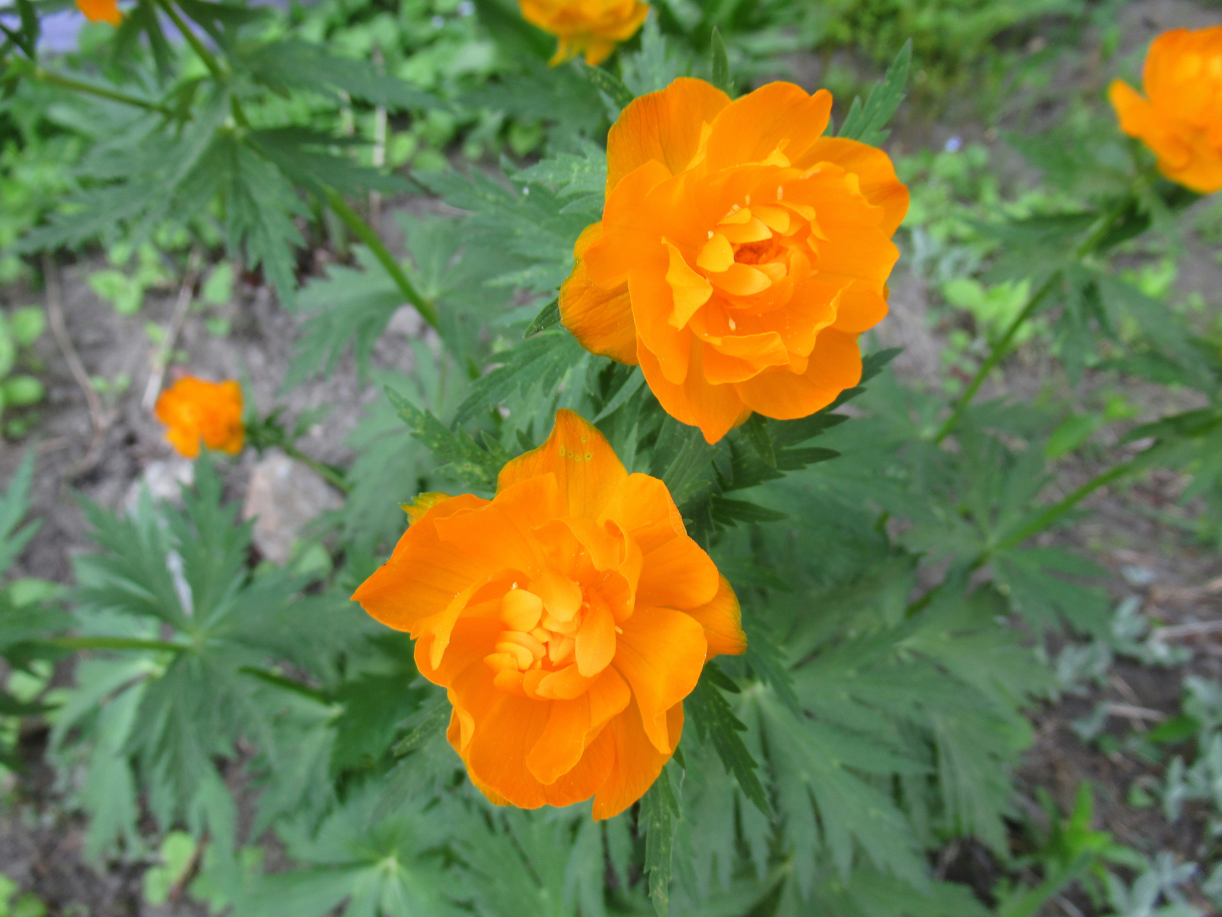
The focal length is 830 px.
- Could you tell me the width of the gray stone @ (284, 503)?
(A) 0.9 cm
(B) 0.4 cm
(C) 1.7 cm
(D) 3.4 cm
- D
- How wide do my fingers need to spread to hold the palmate green leaf @ (207, 632)?
(A) 14.9 cm
(B) 56.9 cm
(C) 29.2 cm
(D) 7.6 cm
- D
- What's the depth to the orange flower @ (561, 624)?
(A) 2.4 cm
(B) 19.5 cm
(C) 9.7 cm
(D) 4.8 cm
- C
- Edge to edge, how wide is the orange flower @ (561, 624)?
(A) 1.8 cm
(B) 2.8 cm
(C) 4.4 cm
(D) 1.2 cm
- C
- Distance from camera: which is greater, the gray stone @ (284, 503) or the green leaf @ (328, 75)?
(A) the green leaf
(B) the gray stone
- B
